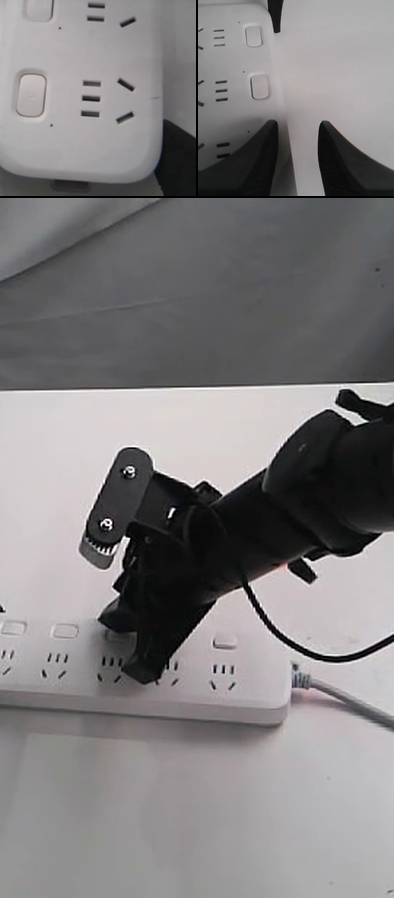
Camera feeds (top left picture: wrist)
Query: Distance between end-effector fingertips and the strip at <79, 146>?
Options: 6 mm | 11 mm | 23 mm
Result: 23 mm
